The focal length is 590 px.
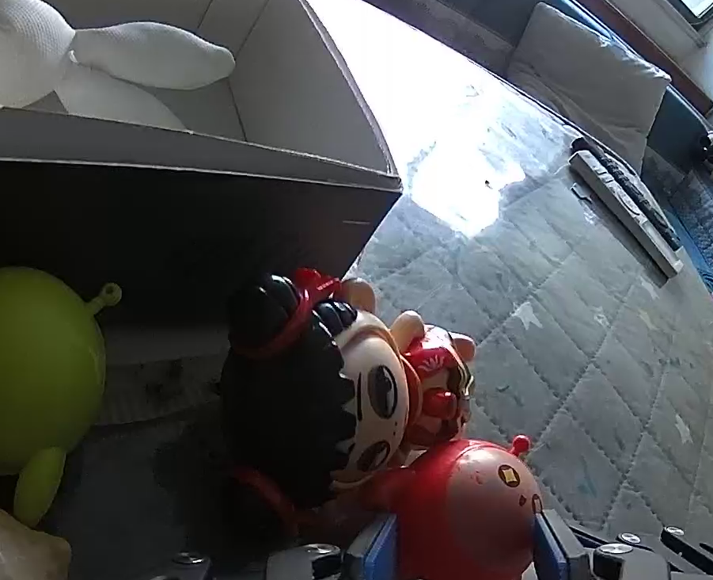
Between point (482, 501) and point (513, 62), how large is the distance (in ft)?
6.370

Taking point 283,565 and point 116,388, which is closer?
point 283,565

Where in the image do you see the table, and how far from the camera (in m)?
[621, 398], 0.320 m

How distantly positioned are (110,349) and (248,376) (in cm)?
6.1

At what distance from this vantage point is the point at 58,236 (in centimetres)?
14.2

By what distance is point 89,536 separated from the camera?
0.448 feet

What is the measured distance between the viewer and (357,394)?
0.142 metres

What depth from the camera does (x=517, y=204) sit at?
0.415 m

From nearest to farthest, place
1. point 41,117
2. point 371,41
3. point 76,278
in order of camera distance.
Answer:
point 41,117 < point 76,278 < point 371,41

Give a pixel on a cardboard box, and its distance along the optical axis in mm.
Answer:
(146,168), 139 mm

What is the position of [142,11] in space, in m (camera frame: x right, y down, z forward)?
(-0.119, -0.150, 0.276)

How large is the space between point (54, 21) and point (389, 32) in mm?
389

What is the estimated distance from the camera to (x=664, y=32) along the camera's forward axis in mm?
2441

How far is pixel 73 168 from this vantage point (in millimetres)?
128

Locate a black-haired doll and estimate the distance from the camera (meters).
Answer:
[336, 398], 0.140 meters

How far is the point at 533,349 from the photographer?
0.303 metres

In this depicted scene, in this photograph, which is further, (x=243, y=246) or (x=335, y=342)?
(x=243, y=246)

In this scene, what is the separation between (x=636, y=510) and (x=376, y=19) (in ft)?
1.585

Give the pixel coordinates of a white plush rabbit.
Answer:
(12, 57)

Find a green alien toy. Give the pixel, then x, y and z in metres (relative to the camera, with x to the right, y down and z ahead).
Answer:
(12, 374), at (-0.079, 0.015, 0.115)

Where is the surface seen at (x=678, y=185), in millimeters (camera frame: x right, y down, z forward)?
(1275, -466, 2108)

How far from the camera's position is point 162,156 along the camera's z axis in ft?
0.462
